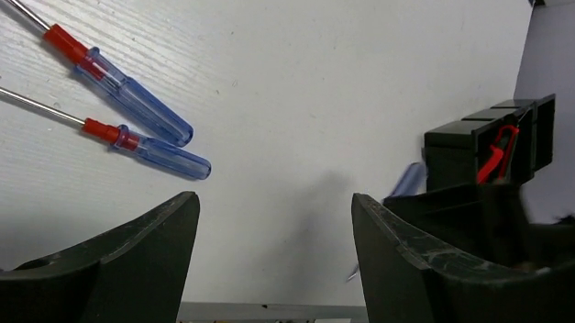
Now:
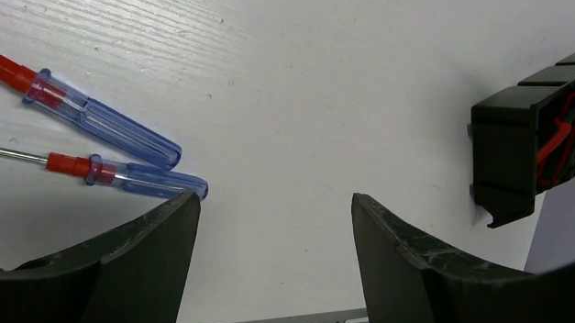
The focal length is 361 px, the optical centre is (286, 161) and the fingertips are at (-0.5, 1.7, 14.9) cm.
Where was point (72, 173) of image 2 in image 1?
[104, 137]
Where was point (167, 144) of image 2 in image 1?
[182, 124]
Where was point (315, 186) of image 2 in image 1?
[298, 183]
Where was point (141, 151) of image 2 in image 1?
[161, 127]
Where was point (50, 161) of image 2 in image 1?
[87, 125]
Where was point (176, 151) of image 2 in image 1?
[189, 131]
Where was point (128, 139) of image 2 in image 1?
[152, 115]
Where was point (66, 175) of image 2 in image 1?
[98, 138]
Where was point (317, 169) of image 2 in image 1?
[301, 167]
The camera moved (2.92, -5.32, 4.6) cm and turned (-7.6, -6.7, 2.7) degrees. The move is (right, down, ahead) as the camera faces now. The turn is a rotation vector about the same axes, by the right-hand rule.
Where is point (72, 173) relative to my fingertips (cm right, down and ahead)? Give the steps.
Same point in image 1: (104, 137)
Lens distortion: small
Corrected for the turn = (104, 137) rotated by (7.6, 6.7, -2.7) degrees = (150, 98)
Disparity in x = 150 − 72 = 78 px
Pixels from centre = 150 − 286 = -136 px
Depth = (focal length × move right − pixels from centre × move ahead) / disparity = (361 × 2.92 − (-136) × 4.6) / 78 = (1054.12 − (-625.6)) / 78 = 1679.72 / 78 = 21.5 cm
Right of the camera ≈ -12.9 cm
Down from the camera ≈ 0.7 cm
From the fingertips = (right, down, depth) − fingertips = (-12.9, 0.7, 21.5) − (-0.5, 1.7, 14.9) = (-12.4, -1.0, 6.6) cm
Between the fingers? no
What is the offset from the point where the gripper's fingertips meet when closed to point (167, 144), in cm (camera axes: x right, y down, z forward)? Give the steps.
Same point in image 1: (182, 124)
Lens distortion: small
Corrected for the turn = (182, 124) rotated by (7.6, 6.7, -2.7) degrees = (222, 80)
Disparity in y = 80 − 144 = -64 px
Pixels from centre = 80 − 161 = -81 px
Depth = (focal length × move down − pixels from centre × move ahead) / disparity = (361 × (-5.32) − (-81) × 4.6) / (-64) = (-1920.52 − (-372.6)) / (-64) = -1547.92 / (-64) = 24.2 cm
Right of the camera = (x − centre x) × depth / focal length = (167 − 286) × 24.2 / 361 = -8.0 cm
Down from the camera = (y − centre y) × depth / focal length = (144 − 161) × 24.2 / 361 = -1.1 cm
From the fingertips = (right, down, depth) − fingertips = (-8.0, -1.1, 24.2) − (-0.5, 1.7, 14.9) = (-7.5, -2.8, 9.3) cm
Between the fingers? no
